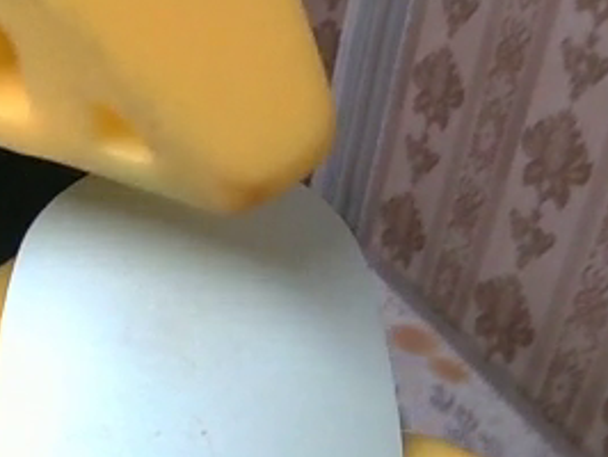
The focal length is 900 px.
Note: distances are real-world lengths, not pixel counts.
Distance (point column 508, row 439, point column 209, row 190) ... 59.0 centimeters.
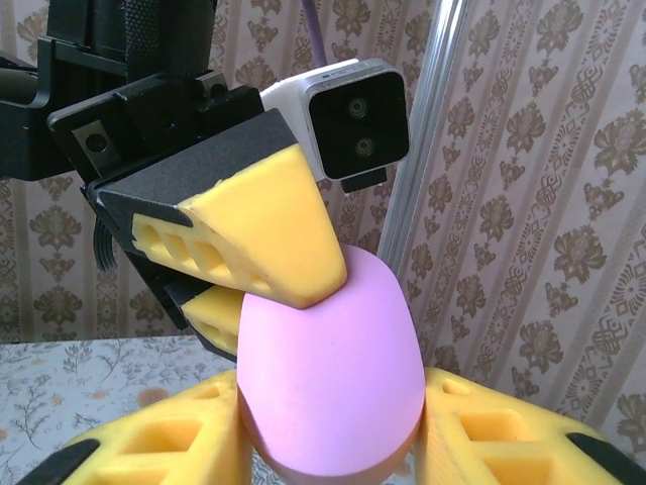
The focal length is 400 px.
Distance (point column 34, row 351, point column 182, row 307) ... 58.7 centimeters.
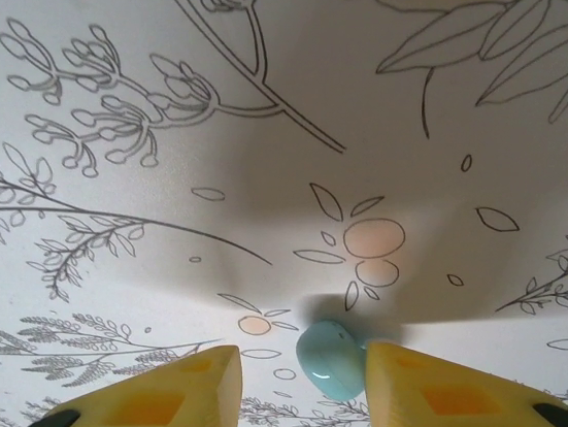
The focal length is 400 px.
Distance (point column 276, row 148, point column 499, row 415) ... 5.7 centimeters.
